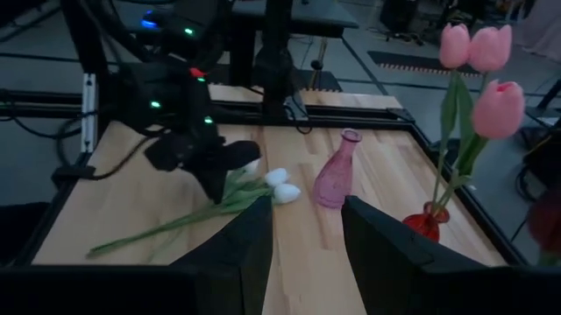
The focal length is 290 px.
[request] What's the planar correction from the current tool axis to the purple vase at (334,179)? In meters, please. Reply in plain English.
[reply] To line the gripper up with the purple vase at (334,179) in its own frame, it should move 0.076 m to the right and 0.150 m down.
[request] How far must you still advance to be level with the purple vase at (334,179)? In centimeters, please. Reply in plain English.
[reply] Ignoring sideways offset, the purple vase at (334,179) is ahead of the fingertips along the gripper's pointing direction by 34.8 cm.
